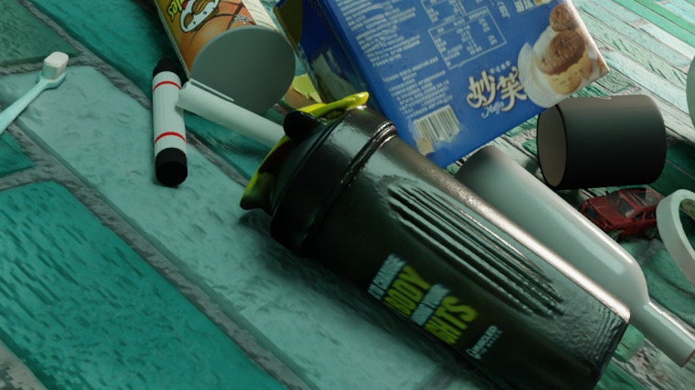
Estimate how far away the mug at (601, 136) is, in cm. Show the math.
Edge pixels: (536, 142), (666, 142)
Actual size ≈ 11.4 cm
Apparent size = 666 - 536 = 130 px
Focal length ≈ 840 px
Distance from the camera = focal length * actual size / apparent size = 840 * 11.4 / 130 = 73.7 cm
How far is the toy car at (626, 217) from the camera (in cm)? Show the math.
Edge pixels: (580, 204), (663, 196)
Actual size ≈ 7.0 cm
Apparent size = sqrt((663 - 580)^2 + (204 - 196)^2) = 83 px
Distance from the camera = focal length * actual size / apparent size = 840 * 7.0 / 83 = 70.8 cm
